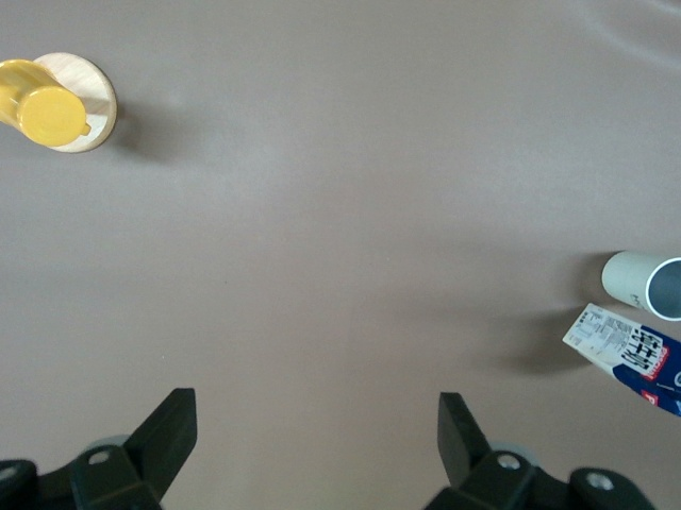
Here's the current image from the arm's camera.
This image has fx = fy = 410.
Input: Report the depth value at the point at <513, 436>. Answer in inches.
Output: Roughly 25.9 inches from the viewpoint.
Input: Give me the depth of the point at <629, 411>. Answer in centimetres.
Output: It's roughly 65.3 centimetres from the lens.
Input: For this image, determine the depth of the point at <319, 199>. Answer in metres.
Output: I'd say 0.596 metres.
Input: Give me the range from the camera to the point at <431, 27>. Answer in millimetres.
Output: About 562 millimetres.
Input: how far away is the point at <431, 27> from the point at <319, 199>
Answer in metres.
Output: Roughly 0.281 metres in a straight line.
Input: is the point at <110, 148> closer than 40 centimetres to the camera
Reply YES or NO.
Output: NO.
